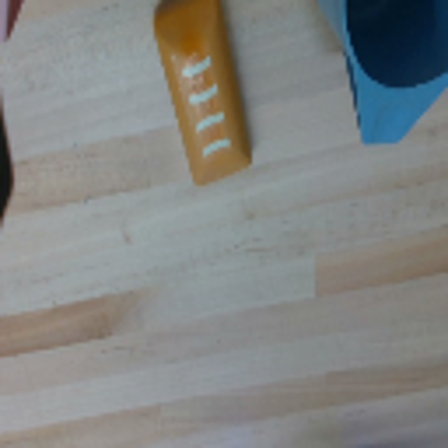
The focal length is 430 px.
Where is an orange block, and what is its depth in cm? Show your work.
Location: (190, 36)
Edge pixels: (174, 94), (235, 79)
Span in the image = sqrt((235 - 174)^2 + (94 - 79)^2) = 63 px
Actual span ≈ 4.5 cm
Depth = focal length * actual span / span in the image = 430 * 4.5 / 63 = 30.7 cm
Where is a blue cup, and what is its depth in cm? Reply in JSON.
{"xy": [397, 50], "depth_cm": 26.2}
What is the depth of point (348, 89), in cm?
33.1
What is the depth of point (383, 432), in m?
0.464
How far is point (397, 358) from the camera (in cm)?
42.7
